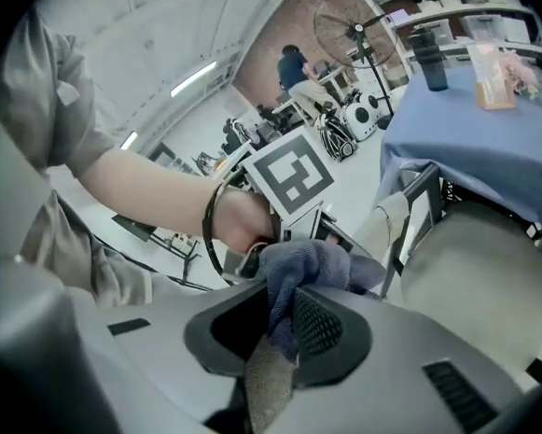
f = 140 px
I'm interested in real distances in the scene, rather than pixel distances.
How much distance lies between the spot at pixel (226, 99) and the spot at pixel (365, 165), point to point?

5317mm

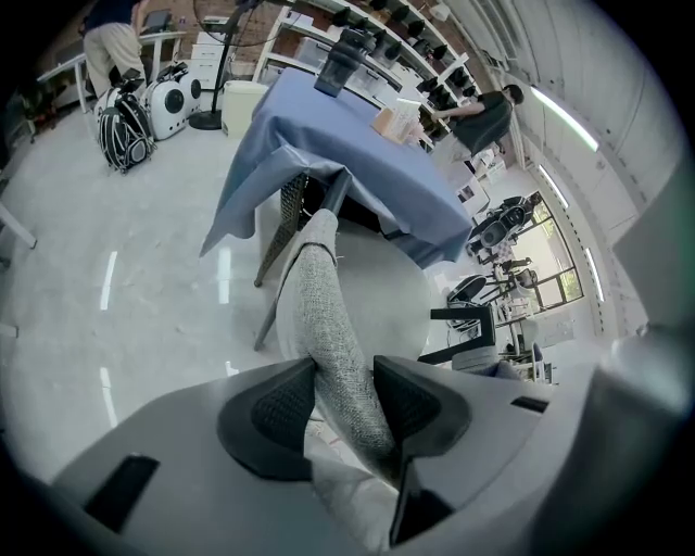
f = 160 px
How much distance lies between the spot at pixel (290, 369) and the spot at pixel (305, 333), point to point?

23mm

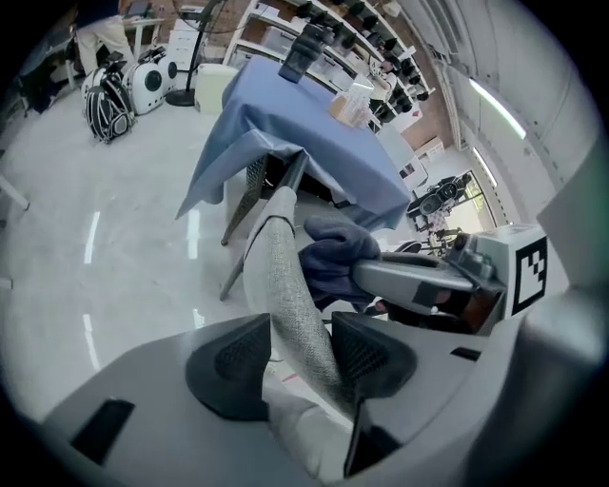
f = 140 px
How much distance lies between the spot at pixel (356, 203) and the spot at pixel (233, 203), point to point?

681mm

